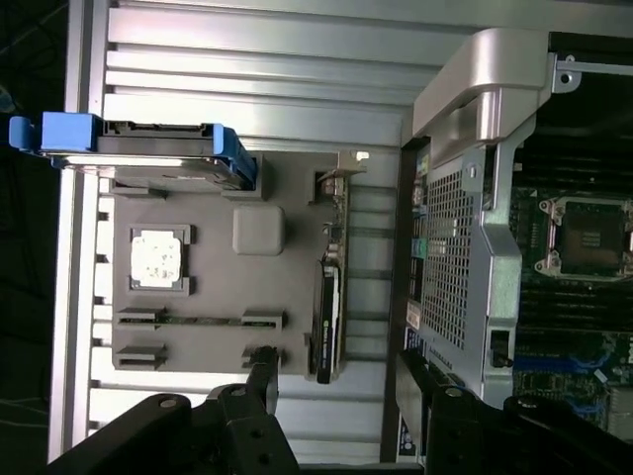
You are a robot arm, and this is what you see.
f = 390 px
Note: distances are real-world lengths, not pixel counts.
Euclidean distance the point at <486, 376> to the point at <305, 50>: 12.4 in
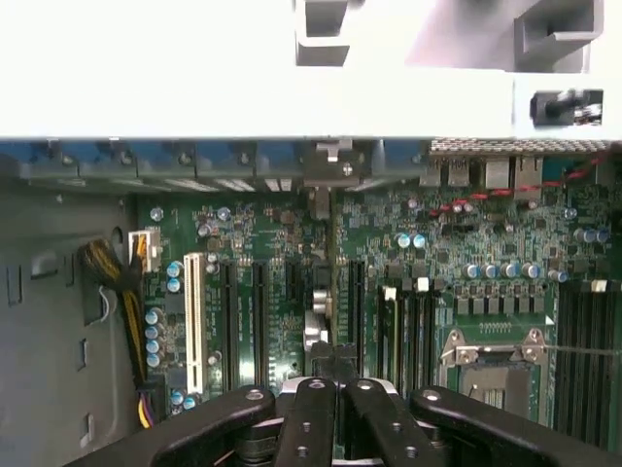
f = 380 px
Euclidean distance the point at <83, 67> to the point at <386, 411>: 4.4 in
